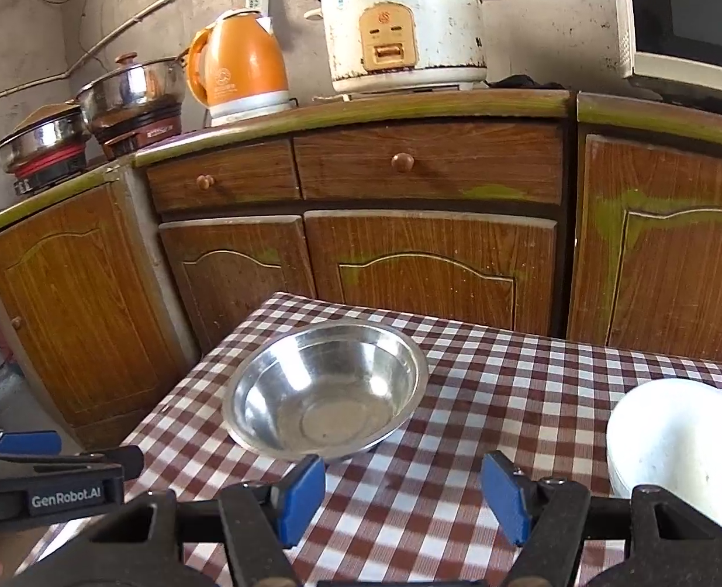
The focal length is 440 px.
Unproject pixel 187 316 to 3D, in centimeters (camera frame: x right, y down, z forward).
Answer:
(-40.3, 4.4, 95.5)

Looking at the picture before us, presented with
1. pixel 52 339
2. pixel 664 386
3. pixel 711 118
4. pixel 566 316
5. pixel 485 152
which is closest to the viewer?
pixel 664 386

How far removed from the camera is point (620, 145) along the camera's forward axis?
0.387 metres

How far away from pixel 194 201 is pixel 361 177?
34.6 cm

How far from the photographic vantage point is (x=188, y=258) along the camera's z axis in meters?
0.815

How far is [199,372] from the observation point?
0.449m

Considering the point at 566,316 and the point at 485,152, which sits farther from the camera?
the point at 566,316

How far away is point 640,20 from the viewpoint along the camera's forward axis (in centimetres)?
36.0

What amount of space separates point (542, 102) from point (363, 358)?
335 mm

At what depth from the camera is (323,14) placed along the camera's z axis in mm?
628

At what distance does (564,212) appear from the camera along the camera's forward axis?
1.549 feet

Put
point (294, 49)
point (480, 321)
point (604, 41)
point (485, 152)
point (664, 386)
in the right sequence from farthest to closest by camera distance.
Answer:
point (294, 49)
point (604, 41)
point (480, 321)
point (485, 152)
point (664, 386)

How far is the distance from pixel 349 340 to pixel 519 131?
0.300m

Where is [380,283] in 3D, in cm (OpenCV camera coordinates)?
(2.8, -1.4, 63.4)

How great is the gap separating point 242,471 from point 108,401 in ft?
2.648

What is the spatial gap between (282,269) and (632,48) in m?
0.605

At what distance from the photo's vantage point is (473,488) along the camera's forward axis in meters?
0.277

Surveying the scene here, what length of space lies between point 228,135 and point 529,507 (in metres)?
0.676

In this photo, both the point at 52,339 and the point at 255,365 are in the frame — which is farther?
the point at 52,339

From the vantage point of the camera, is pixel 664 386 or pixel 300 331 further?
pixel 300 331

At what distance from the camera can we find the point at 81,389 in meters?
0.887

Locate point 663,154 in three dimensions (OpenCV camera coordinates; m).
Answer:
(0.313, -0.163, 0.365)

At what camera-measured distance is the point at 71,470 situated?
0.493 ft
